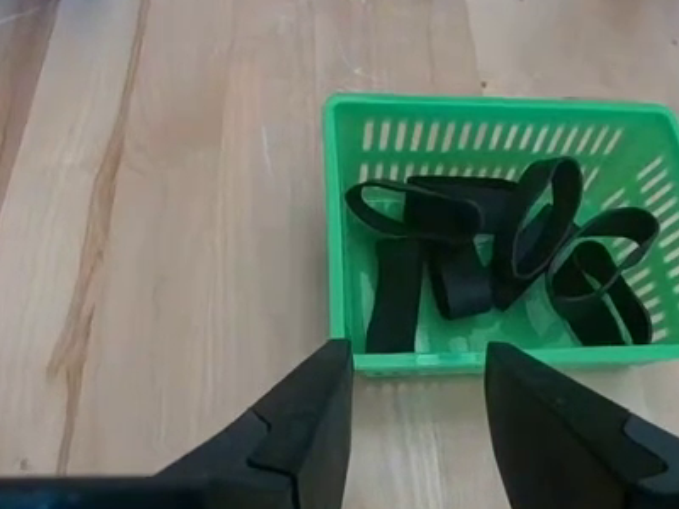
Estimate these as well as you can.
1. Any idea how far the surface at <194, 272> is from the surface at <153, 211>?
1.5 in.
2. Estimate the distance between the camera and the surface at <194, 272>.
9.6 in.
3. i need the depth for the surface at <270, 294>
9.4 in.
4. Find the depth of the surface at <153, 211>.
10.1 in.
